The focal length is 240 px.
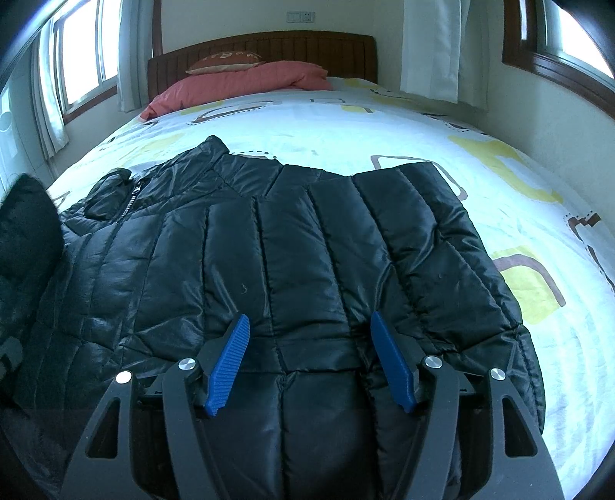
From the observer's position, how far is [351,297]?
120 millimetres

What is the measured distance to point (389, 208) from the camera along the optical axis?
153mm

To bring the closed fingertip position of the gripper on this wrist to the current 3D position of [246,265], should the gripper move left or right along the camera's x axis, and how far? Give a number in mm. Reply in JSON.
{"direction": "left", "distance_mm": 38}

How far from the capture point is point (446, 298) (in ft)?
0.358

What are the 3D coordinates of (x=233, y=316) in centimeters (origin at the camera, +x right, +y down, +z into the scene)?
(-3.9, 3.0, 11.4)

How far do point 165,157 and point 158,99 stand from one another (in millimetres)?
846

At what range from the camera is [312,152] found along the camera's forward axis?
27.8 cm

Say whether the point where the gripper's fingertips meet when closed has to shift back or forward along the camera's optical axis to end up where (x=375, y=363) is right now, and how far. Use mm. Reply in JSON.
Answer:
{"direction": "back", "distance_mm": 31}

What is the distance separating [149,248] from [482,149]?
57.2 centimetres

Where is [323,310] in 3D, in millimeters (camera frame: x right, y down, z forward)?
(6, 26, 115)

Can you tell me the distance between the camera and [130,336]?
3.88 inches

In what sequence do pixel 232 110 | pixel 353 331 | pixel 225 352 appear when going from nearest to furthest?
pixel 225 352 → pixel 353 331 → pixel 232 110

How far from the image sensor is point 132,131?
24.55 inches

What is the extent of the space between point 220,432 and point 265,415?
0.073 ft

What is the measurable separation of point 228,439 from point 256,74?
1118 millimetres

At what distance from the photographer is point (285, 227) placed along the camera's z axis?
0.149 m

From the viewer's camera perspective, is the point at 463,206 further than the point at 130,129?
No

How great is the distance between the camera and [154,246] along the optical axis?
0.139m

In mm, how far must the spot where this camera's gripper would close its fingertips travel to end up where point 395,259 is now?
60

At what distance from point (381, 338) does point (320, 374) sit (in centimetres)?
3.2

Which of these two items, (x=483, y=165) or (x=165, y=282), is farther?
(x=483, y=165)

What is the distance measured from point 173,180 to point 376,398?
0.820ft

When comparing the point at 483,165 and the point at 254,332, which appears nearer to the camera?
the point at 254,332

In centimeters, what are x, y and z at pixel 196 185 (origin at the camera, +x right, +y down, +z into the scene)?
(-10.8, -6.7, 19.9)

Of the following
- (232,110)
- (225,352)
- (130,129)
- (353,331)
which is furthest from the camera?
(130,129)

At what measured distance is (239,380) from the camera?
95 mm

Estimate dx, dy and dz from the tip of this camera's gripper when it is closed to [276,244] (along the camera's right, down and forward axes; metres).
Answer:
(-0.022, -0.044, 0.011)
